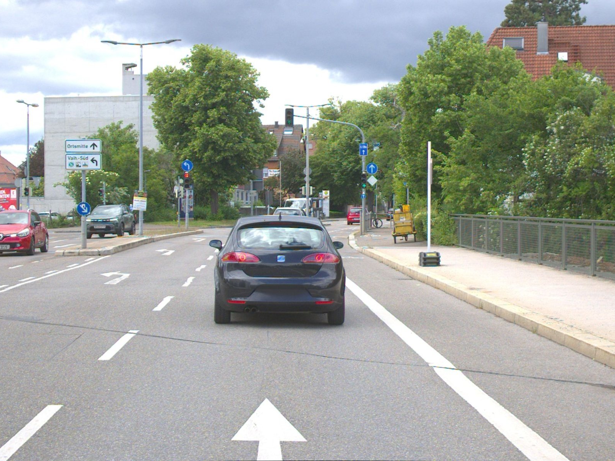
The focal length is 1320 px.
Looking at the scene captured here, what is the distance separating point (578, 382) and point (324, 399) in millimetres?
2627

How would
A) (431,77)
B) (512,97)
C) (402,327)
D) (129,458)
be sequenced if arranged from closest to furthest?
1. (129,458)
2. (402,327)
3. (512,97)
4. (431,77)

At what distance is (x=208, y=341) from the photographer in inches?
593

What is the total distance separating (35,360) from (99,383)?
1841 mm

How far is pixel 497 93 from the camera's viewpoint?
43.7 m

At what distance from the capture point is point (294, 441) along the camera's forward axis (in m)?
8.70

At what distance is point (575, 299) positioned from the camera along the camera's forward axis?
2022cm

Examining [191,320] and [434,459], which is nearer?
[434,459]

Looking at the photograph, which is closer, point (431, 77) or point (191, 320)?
point (191, 320)

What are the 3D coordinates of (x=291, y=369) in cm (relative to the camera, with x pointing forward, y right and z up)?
(1263, -16, -133)

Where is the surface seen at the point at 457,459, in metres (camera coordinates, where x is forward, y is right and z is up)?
(8.21, 0.94, -1.42)

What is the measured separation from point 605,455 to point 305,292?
8.17m

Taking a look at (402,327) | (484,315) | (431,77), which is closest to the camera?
(402,327)

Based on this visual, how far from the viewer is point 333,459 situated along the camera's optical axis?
8083 millimetres

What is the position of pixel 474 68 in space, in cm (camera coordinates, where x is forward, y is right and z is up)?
(4832, 612, 590)

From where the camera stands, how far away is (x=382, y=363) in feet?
43.7

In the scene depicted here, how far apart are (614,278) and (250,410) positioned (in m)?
16.1

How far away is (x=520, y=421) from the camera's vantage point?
981 centimetres

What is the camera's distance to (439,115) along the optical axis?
4885 cm

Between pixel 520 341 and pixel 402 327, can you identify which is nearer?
pixel 520 341

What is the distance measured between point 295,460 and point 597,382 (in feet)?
15.2

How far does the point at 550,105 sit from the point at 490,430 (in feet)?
112

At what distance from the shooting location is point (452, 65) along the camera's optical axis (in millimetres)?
49134
